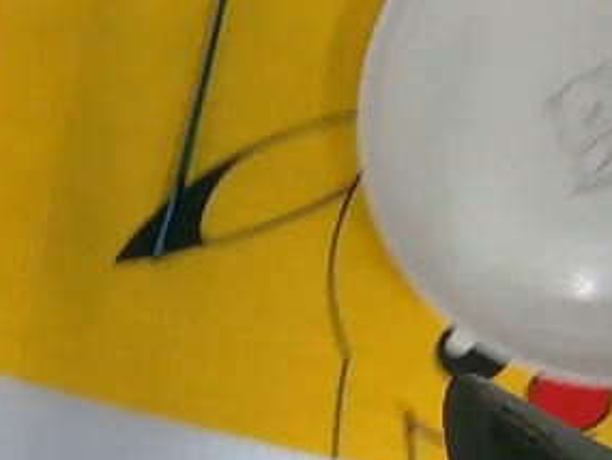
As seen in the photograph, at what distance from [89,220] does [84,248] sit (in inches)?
0.46

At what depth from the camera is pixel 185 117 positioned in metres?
0.343

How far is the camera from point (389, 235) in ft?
1.061

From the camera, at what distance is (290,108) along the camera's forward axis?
1.135ft

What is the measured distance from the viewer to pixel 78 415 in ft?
1.132

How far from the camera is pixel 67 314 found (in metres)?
0.342

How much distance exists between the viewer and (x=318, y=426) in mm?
350

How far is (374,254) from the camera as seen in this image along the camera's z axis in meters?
0.349

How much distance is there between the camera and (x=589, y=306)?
13.72 inches

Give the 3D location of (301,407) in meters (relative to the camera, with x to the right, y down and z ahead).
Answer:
(-0.002, 0.074, 0.349)

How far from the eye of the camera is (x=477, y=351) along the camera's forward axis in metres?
0.351

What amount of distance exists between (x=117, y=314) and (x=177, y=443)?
0.061m

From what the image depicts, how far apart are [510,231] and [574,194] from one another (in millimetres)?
29

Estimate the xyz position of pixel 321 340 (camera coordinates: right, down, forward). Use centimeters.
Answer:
(0.6, 4.6, 34.9)

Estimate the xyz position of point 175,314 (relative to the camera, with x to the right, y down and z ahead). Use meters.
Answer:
(-0.055, 0.035, 0.345)

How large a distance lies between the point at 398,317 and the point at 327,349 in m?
0.032

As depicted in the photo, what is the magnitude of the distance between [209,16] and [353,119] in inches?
2.81
